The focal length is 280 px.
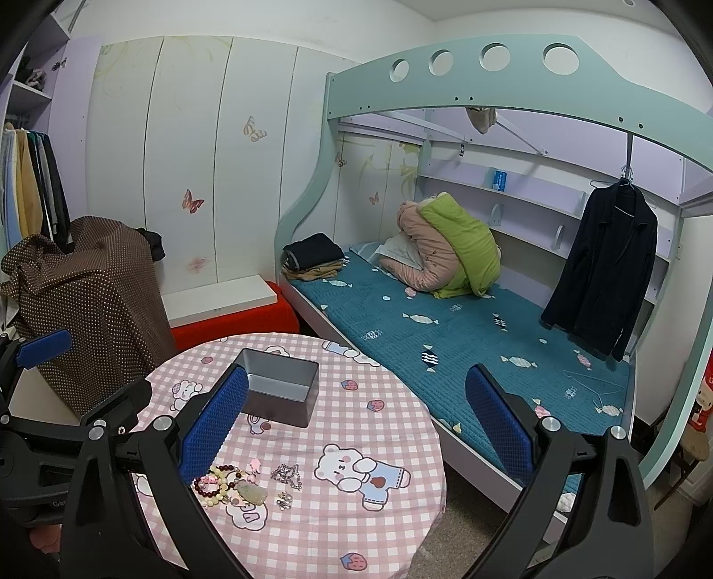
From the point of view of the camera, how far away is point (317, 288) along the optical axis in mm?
1441

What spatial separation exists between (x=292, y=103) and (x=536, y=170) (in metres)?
1.528

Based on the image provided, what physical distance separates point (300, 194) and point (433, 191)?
1.055 m

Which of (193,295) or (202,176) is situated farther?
(193,295)

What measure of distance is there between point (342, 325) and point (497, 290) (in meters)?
1.091

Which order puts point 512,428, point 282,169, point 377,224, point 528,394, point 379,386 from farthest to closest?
point 377,224
point 282,169
point 528,394
point 379,386
point 512,428

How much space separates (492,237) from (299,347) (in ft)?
4.442

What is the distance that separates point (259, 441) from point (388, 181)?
6.235ft

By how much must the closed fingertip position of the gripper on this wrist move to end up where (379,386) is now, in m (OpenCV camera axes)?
(0.043, 0.147, 0.373)

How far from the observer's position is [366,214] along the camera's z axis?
6.310 ft

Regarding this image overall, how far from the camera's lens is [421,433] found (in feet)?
1.320

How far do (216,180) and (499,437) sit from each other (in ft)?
5.111

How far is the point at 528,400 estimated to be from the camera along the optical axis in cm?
79.5

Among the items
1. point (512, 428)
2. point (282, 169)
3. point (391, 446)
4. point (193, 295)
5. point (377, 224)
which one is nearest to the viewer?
point (512, 428)

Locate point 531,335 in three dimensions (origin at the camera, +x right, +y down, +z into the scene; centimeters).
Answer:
(89.5, 23.0, 118.5)

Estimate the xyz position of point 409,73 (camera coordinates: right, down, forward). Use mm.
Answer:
(222, -894, 864)

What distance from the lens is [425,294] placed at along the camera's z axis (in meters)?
1.500

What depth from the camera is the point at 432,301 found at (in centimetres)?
144.0

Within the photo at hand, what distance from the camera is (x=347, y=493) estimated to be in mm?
300

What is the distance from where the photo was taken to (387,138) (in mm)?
1742

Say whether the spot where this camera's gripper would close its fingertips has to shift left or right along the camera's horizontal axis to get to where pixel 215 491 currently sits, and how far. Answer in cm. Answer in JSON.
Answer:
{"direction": "left", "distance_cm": 19.3}

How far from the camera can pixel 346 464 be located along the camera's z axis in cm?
34.4

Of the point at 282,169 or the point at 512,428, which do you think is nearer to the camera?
the point at 512,428

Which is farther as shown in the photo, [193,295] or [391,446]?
[193,295]

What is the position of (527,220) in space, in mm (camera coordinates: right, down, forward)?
(1069, -431, 1437)

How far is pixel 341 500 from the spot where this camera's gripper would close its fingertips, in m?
0.295

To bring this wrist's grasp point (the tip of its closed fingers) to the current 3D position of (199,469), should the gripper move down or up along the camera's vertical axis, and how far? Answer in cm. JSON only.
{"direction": "down", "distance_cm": 2.3}
